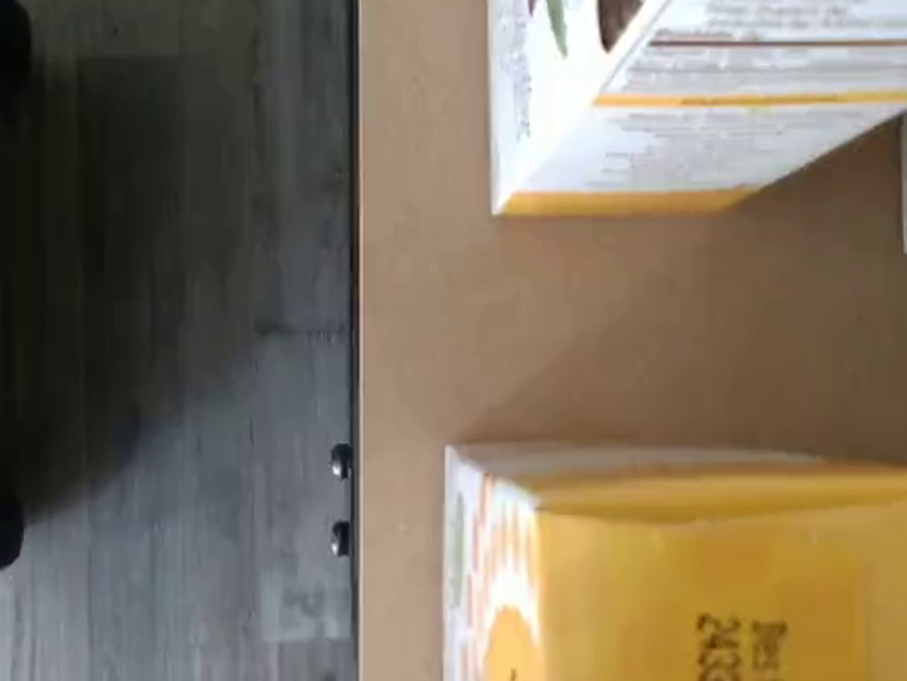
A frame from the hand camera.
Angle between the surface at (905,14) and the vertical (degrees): 1°
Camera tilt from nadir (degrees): 6°
